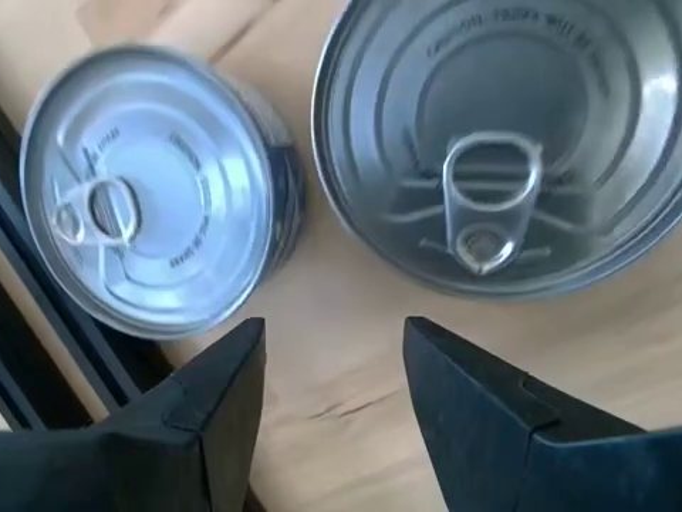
larger camera distance the smaller can at column 148, row 214 or the spot at column 375, row 56	The smaller can at column 148, row 214
nearest to cam (the spot at column 590, row 262|the spot at column 318, row 228)	The spot at column 590, row 262
range the larger can at column 516, row 135 to the smaller can at column 148, row 214	9.8 cm
